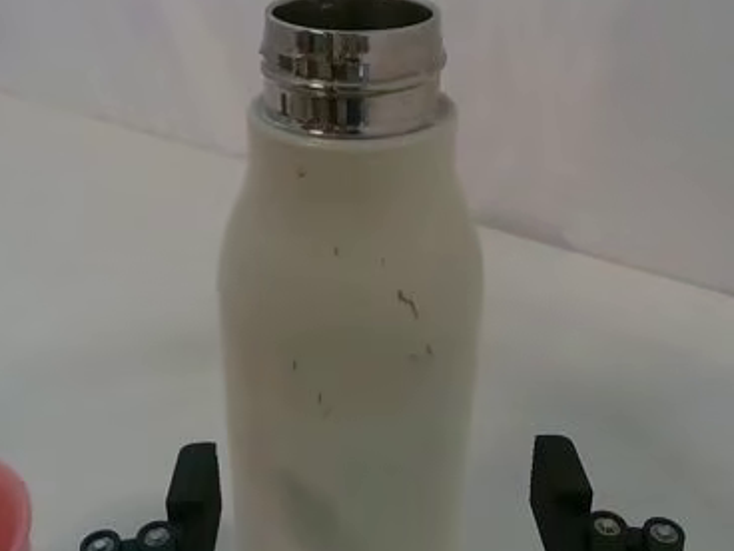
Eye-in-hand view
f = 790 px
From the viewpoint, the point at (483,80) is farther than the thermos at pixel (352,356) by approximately 29 cm.
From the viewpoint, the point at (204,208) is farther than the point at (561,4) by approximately 14 cm.
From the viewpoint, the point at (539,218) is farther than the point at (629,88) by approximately 8 cm.
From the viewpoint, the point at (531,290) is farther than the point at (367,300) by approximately 30 cm.
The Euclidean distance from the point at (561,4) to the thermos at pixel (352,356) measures 32 cm.
